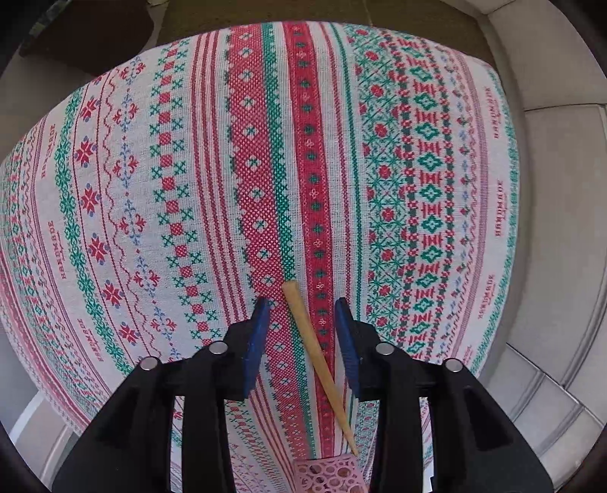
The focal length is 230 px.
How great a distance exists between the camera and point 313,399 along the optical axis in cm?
16.8

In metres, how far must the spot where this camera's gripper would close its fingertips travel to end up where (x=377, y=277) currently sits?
0.05

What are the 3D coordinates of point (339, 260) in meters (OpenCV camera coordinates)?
(0.021, 0.007, 0.136)

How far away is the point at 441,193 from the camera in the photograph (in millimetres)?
134

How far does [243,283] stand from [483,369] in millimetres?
309

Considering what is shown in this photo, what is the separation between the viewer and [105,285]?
0.12 m

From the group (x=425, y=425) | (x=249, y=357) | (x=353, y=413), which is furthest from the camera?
(x=425, y=425)

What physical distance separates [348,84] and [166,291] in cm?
16.2

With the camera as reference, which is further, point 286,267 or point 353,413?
point 353,413

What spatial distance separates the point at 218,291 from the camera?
0.13 metres

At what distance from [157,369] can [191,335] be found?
7.6cm

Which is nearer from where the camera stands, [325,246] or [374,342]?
[374,342]

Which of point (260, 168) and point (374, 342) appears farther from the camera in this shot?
point (260, 168)

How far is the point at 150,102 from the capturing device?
0.300 ft

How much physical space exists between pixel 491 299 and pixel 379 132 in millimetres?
187

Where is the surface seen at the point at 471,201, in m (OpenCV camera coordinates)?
(0.125, -0.035, 0.139)

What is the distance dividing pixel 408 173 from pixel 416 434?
133 mm

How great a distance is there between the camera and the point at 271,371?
15.2cm

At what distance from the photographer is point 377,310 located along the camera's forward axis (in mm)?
150

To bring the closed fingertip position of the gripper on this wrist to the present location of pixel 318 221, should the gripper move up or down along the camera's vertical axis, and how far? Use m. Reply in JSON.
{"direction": "up", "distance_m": 0.050}

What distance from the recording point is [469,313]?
0.553 feet

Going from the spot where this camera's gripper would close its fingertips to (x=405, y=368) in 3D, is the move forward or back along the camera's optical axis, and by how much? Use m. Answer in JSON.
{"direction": "back", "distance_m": 0.064}

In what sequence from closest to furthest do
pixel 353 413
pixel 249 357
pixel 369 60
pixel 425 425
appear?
pixel 249 357
pixel 369 60
pixel 353 413
pixel 425 425

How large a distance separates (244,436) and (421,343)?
0.20m

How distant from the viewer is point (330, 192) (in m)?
0.12

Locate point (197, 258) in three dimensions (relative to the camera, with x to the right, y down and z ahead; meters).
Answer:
(-0.060, 0.006, 0.122)

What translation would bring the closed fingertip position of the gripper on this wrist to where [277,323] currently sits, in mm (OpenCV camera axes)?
(-16, 12, 11)
